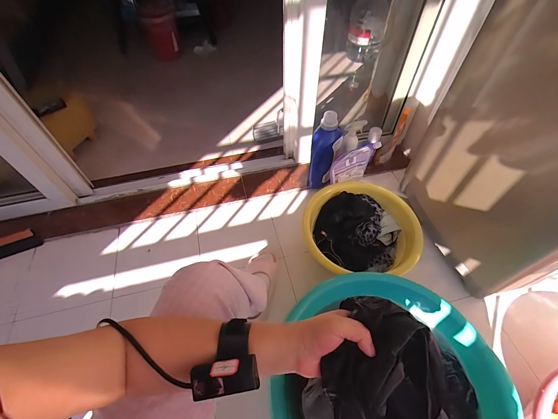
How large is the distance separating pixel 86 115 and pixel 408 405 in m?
1.525

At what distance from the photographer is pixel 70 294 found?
36.20 inches

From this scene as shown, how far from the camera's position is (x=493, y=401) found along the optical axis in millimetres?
599

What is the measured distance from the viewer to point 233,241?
1.053 metres

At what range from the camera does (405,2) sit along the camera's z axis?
0.993 metres

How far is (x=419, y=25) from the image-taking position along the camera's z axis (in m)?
0.912

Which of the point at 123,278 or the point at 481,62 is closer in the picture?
the point at 481,62

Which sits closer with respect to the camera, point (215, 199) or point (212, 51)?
point (215, 199)

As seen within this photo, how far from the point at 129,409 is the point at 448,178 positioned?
38.11 inches

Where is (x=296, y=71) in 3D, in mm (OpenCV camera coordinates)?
(62, -485, 958)

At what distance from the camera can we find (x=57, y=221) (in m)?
1.094

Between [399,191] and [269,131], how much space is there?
0.653m

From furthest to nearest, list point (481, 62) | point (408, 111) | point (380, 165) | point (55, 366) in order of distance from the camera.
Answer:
point (380, 165) > point (408, 111) > point (481, 62) > point (55, 366)

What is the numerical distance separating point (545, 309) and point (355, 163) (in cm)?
77.5

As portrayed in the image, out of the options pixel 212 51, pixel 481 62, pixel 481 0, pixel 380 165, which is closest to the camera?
pixel 481 62

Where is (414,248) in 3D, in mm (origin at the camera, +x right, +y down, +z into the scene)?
(430, 122, 861)

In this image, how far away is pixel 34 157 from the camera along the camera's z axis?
0.953 m

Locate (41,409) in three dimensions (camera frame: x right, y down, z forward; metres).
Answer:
(-0.193, 0.163, 0.222)

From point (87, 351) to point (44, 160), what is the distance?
1.012 meters

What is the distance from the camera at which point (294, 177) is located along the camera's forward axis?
123.4cm

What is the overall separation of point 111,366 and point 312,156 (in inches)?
35.73

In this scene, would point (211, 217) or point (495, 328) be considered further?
point (211, 217)

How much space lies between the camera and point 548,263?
667 millimetres
